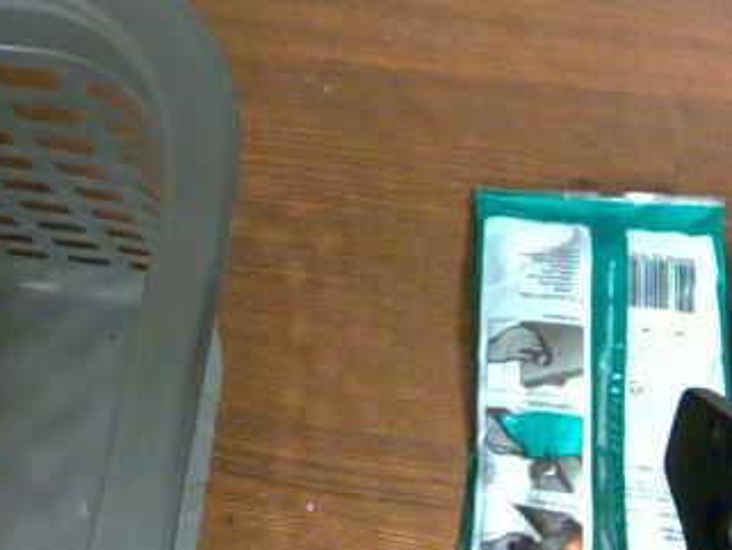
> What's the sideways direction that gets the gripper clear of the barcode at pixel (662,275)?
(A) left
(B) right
A
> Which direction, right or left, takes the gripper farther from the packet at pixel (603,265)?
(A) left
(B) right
A
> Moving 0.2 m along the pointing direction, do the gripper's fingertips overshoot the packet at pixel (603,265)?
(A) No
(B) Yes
A
